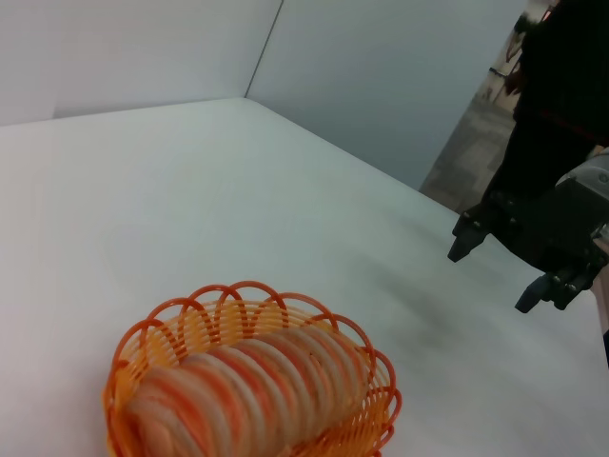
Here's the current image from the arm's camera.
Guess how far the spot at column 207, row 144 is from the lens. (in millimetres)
Approx. 662 millimetres.

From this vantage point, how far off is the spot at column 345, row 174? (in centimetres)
Approx. 76.1 centimetres.

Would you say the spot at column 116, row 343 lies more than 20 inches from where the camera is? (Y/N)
N.

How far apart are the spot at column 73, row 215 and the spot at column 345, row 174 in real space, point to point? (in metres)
Approx. 0.405 metres.

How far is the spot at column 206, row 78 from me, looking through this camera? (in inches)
Approx. 30.3 inches.

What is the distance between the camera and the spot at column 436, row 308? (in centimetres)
Approx. 53.4 centimetres.

